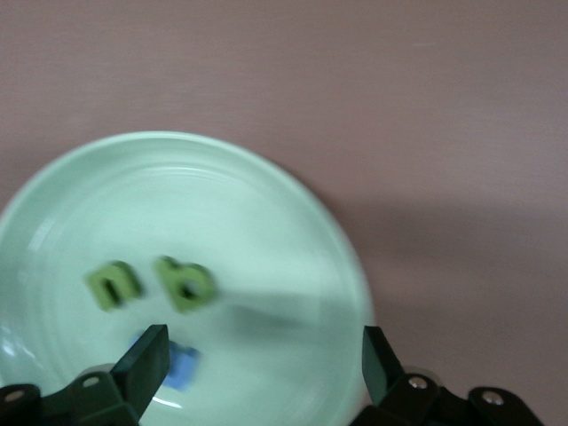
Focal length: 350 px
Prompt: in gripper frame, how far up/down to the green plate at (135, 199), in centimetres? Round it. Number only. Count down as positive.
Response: -7

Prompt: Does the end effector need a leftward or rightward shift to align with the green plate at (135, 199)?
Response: left

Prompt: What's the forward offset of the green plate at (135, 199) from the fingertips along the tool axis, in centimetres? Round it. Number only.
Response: 3

